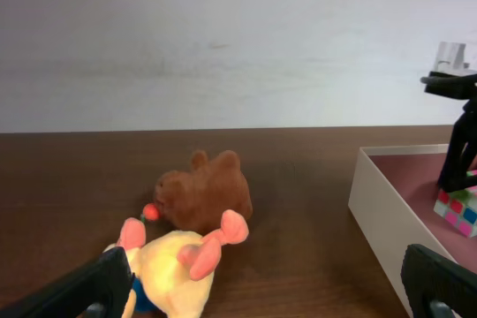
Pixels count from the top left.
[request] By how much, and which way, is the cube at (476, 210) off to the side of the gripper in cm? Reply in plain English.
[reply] Looks like 24.3 cm right.
